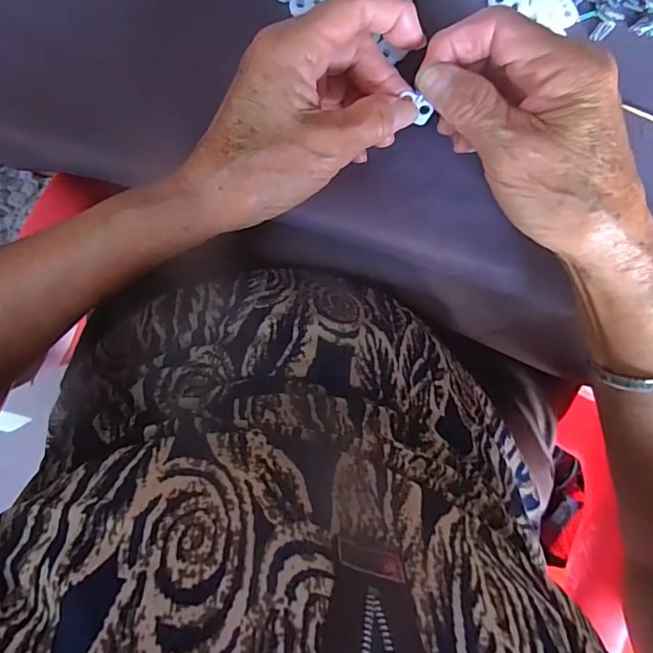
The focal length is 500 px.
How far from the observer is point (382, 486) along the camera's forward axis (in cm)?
22.6

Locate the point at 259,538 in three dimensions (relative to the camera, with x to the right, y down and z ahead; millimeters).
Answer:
(-25, 71, 185)

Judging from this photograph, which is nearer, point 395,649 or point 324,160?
point 395,649

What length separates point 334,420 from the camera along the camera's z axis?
25.1 centimetres

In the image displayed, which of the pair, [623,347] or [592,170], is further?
[623,347]

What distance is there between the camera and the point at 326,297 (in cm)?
31.1

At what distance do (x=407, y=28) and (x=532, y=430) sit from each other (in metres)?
0.31

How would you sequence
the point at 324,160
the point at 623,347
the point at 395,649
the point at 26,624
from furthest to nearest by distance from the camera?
1. the point at 623,347
2. the point at 324,160
3. the point at 395,649
4. the point at 26,624

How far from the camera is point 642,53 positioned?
30.1 centimetres

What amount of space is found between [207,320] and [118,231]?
0.10m

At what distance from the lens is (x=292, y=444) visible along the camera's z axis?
0.23 m

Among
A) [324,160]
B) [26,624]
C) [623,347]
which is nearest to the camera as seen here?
[26,624]

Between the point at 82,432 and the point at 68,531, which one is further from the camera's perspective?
the point at 82,432

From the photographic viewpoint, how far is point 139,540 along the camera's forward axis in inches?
6.66

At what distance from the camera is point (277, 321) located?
0.29 m

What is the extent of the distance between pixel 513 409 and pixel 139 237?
1.006 ft

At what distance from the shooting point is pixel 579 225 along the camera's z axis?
0.723 feet

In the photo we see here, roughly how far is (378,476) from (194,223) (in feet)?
0.44

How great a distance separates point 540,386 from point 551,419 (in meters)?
0.03

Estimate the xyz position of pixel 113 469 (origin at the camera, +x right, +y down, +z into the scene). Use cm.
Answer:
(-8.5, 5.4, 19.8)

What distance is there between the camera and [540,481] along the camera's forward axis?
423 millimetres

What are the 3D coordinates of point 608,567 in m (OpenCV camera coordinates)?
(0.170, 0.143, 0.353)

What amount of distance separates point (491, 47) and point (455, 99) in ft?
0.09
